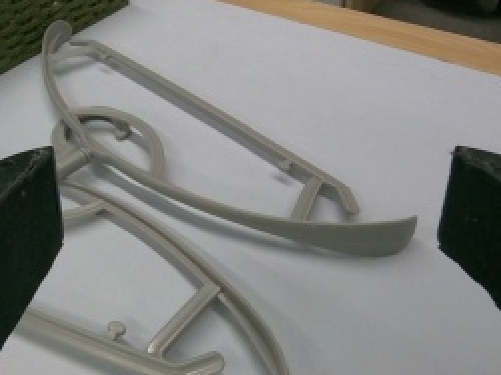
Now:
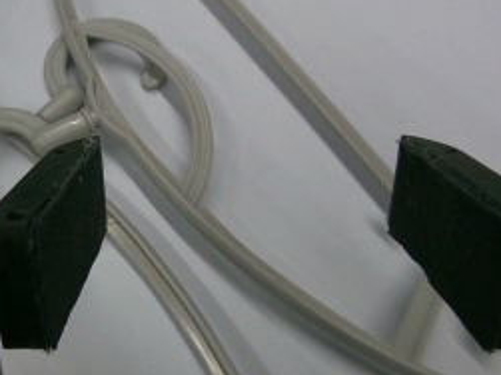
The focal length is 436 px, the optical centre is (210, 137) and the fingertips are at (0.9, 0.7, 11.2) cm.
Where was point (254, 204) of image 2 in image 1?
[197, 180]
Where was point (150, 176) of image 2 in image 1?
[127, 176]
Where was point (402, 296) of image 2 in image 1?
[297, 201]
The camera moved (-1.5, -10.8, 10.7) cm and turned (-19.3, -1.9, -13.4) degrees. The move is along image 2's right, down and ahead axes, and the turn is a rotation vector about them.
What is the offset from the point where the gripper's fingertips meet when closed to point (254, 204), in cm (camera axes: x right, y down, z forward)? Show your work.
In image 1: (197, 180)
Lens distortion: small
Without the rotation = (197, 180) rotated by (19.3, 1.9, 13.4) degrees = (219, 30)
Parallax in y = 30 − 204 = -174 px
Pixels from centre = 30 − 137 = -107 px
Depth = (focal length × move down − pixels from centre × move ahead) / parallax = (436 × (-10.8) − (-107) × 10.7) / (-174) = (-4708.8 − (-1144.9)) / (-174) = -3563.9 / (-174) = 20.5 cm
Right of the camera = (x − centre x) × depth / focal length = (254 − 210) × 20.5 / 436 = 2.1 cm
Down from the camera = (y − centre y) × depth / focal length = (204 − 137) × 20.5 / 436 = 3.2 cm
From the fingertips = (right, down, depth) − fingertips = (2.1, 3.2, 20.5) − (0.9, 0.7, 11.2) = (1.2, 2.5, 9.3) cm
Between the fingers? no
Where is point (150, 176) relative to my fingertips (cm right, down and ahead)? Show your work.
In image 1: (127, 176)
Lens distortion: small
Without the rotation = (127, 176) rotated by (19.3, 1.9, 13.4) degrees = (150, 9)
Parallax in y = 9 − 176 = -167 px
Pixels from centre = 9 − 137 = -128 px
Depth = (focal length × move down − pixels from centre × move ahead) / parallax = (436 × (-10.8) − (-128) × 10.7) / (-167) = (-4708.8 − (-1369.6)) / (-167) = -3339.2 / (-167) = 20.0 cm
Right of the camera = (x − centre x) × depth / focal length = (150 − 210) × 20.0 / 436 = -2.8 cm
Down from the camera = (y − centre y) × depth / focal length = (176 − 137) × 20.0 / 436 = 1.8 cm
From the fingertips = (right, down, depth) − fingertips = (-2.8, 1.8, 20.0) − (0.9, 0.7, 11.2) = (-3.7, 1.1, 8.8) cm
Between the fingers? no
